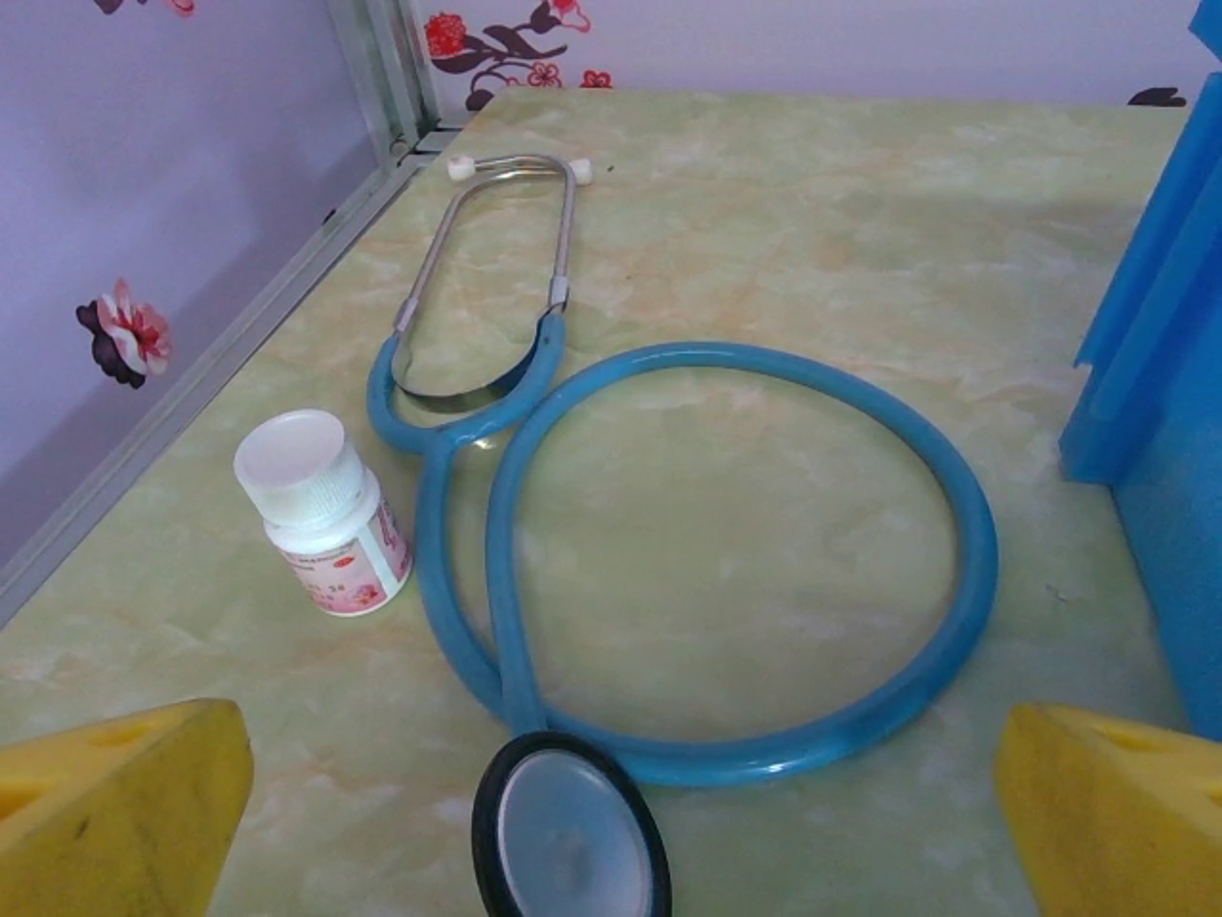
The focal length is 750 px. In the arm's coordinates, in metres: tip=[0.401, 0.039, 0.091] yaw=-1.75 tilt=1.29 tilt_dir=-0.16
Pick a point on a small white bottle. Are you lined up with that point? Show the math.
Small white bottle: at (298, 469)
Where the gripper would land if lowered vertically: (643, 864)
Offset right in the picture: about -0.074 m
Offset up in the picture: about 0.068 m
Picture right, in the arm's axes = (cos(yaw), sin(yaw)) = (cos(-1.75), sin(-1.75)) = (-0.178, -0.984)
Picture up, in the arm's axes = (-sin(yaw), cos(yaw)) = (0.984, -0.178)
Move = offset right * picture right + offset up * picture up = -0.074 * (-0.178, -0.984) + 0.068 * (0.984, -0.178) = (0.080, 0.061) m
New position = tip + move = (0.401, 0.039) + (0.080, 0.061) = (0.481, 0.100) m
Distance to move = sqrt(0.080^2 + 0.061^2) = 0.101 m
Lined up (within 0.02 m)? 0.101 >= 0.02, so no
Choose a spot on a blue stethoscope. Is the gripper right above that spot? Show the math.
Blue stethoscope: at (566, 841)
Where the gripper would land if lowered vertically: (643, 864)
Offset right in the picture: about -0.014 m
Offset up in the picture: about 0.001 m
Picture right, in the arm's axes = (cos(yaw), sin(yaw)) = (cos(-1.75), sin(-1.75)) = (-0.178, -0.984)
Picture up, in the arm's axes = (-sin(yaw), cos(yaw)) = (0.984, -0.178)
Move = offset right * picture right + offset up * picture up = -0.014 * (-0.178, -0.984) + 0.001 * (0.984, -0.178) = (0.003, 0.014) m
New position = tip + move = (0.401, 0.039) + (0.003, 0.014) = (0.404, 0.053) m
Distance to move = sqrt(0.003^2 + 0.014^2) = 0.014 m
Lined up (within 0.02 m)? 0.014 < 0.02, so yes
